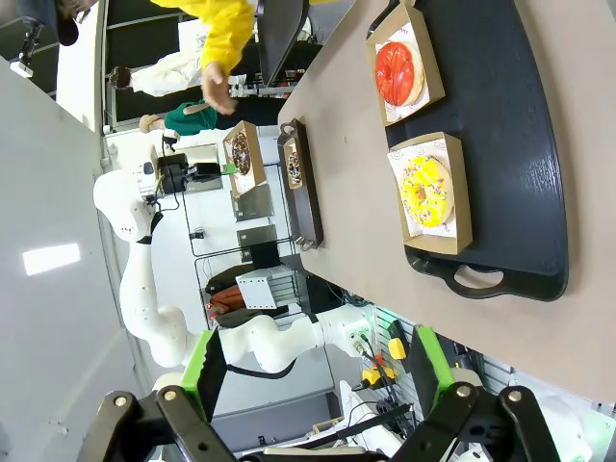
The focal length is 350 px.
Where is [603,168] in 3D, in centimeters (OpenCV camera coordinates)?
(24.9, -5.9, 21.5)

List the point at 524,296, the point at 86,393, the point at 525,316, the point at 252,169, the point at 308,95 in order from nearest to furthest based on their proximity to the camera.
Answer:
1. the point at 524,296
2. the point at 525,316
3. the point at 252,169
4. the point at 308,95
5. the point at 86,393

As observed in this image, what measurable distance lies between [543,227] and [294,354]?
915mm

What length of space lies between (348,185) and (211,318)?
3.72 m

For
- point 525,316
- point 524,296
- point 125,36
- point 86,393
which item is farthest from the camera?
point 125,36

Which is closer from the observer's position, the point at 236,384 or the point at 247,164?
the point at 247,164

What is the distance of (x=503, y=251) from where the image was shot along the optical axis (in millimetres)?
354

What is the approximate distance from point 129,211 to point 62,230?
2665 millimetres

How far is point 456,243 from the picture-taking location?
394 millimetres

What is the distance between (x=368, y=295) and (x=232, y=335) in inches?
20.52

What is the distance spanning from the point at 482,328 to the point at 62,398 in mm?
2795

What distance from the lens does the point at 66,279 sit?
2603mm

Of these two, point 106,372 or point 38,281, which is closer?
point 38,281

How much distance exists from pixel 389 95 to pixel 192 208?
160.95 inches

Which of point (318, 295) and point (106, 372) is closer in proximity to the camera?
point (318, 295)

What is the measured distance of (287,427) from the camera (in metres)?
4.46

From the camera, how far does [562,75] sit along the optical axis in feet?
0.75

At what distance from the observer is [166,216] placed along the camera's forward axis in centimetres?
415.8

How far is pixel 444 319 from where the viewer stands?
0.50 metres

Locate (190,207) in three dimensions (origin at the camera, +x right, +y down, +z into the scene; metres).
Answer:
(-1.489, -0.402, 4.216)

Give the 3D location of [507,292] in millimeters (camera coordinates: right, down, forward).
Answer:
(212, 56, 329)

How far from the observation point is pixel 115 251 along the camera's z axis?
402.1cm

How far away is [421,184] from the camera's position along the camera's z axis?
43.6 centimetres
